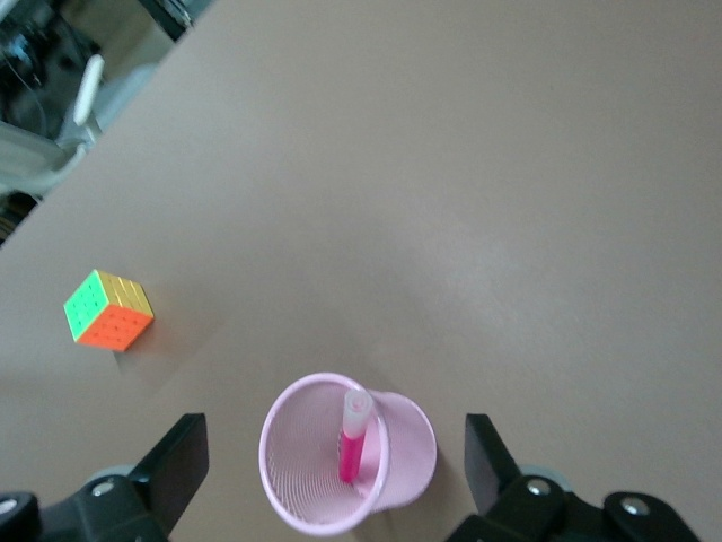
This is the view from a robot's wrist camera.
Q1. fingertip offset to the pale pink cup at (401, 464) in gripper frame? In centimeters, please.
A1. Right by 3.7 centimeters; down by 8.5 centimeters; forward by 14.0 centimeters.

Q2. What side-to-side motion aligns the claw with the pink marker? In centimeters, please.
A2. Right by 0.4 centimeters.

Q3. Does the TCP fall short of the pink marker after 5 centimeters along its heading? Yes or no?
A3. Yes.

